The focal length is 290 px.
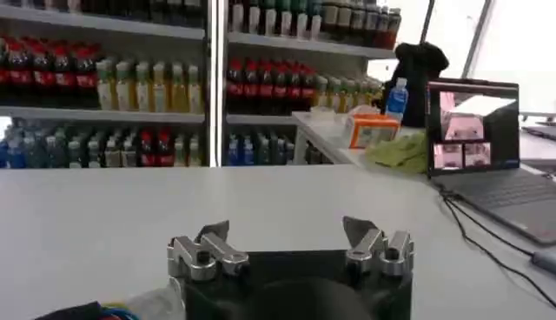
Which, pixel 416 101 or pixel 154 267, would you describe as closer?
pixel 154 267

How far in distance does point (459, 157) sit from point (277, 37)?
0.91 metres

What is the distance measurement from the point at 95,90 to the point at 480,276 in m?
1.40

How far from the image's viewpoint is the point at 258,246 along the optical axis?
41.1 cm

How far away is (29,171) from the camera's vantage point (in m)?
0.53

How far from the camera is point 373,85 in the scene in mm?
1505

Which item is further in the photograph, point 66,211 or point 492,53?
point 492,53

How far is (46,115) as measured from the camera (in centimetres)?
113.5

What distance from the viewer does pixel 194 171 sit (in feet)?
1.99

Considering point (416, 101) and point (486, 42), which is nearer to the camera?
point (416, 101)

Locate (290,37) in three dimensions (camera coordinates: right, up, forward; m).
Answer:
(0.042, 0.588, 1.324)

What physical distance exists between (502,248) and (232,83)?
1138 mm

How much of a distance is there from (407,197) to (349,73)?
4.403 ft

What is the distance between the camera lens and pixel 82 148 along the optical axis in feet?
4.13

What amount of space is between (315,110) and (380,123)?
14.69 inches

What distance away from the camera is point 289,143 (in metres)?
1.50

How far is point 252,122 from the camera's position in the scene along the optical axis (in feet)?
4.48

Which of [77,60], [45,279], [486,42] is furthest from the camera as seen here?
[486,42]

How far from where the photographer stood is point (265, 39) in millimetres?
1259

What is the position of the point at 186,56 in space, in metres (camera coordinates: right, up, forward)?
(-0.509, 0.584, 1.533)

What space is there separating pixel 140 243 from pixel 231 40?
103.5cm

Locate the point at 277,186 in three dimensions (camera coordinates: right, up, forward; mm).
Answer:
(-8, -43, 589)

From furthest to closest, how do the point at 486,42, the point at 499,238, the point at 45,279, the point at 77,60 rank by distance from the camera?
1. the point at 486,42
2. the point at 77,60
3. the point at 499,238
4. the point at 45,279
